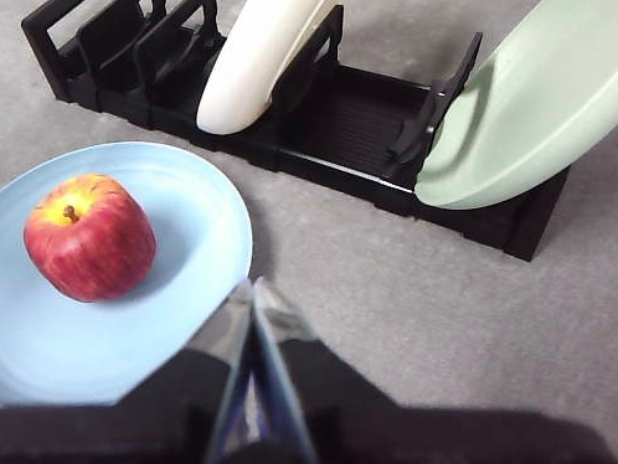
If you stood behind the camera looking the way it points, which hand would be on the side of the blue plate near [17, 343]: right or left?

Left.

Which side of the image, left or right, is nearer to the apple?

Left.

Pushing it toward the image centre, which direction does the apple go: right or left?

Right.

